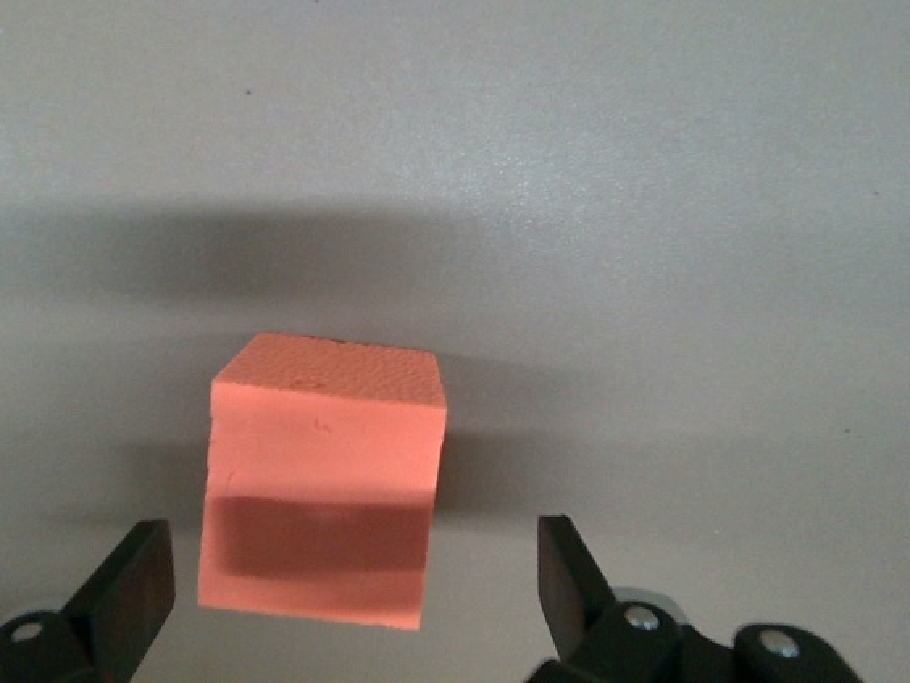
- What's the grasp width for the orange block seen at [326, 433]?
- roughly 5.7 centimetres
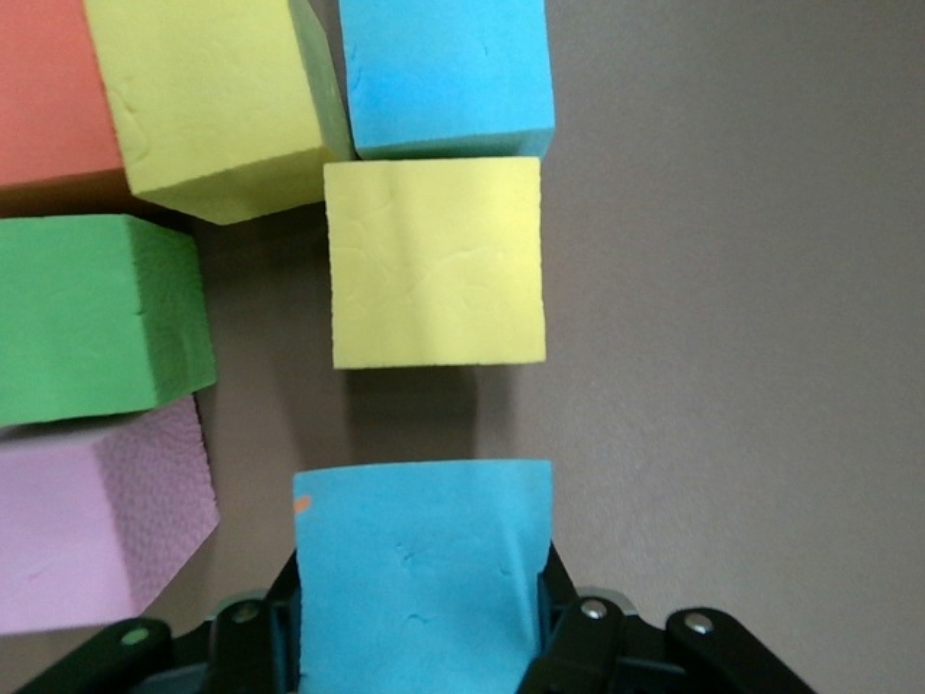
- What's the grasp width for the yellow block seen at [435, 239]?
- roughly 6.0 centimetres
